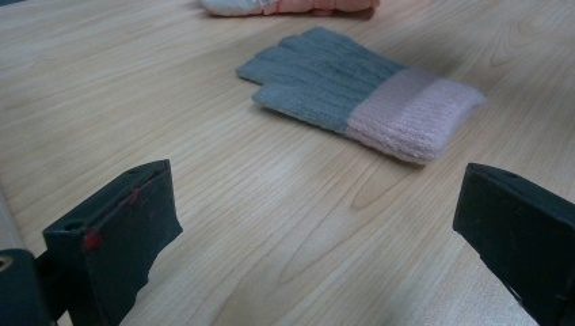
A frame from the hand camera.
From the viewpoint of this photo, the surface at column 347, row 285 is 12.0 cm away.
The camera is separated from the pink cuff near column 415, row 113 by 16.6 cm.
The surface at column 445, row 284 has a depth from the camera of 11.9 cm.
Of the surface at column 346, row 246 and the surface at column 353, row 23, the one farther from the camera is the surface at column 353, row 23.
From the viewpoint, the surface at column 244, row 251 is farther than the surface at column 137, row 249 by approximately 6.0 cm.
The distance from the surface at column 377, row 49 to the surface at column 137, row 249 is 25.1 cm.
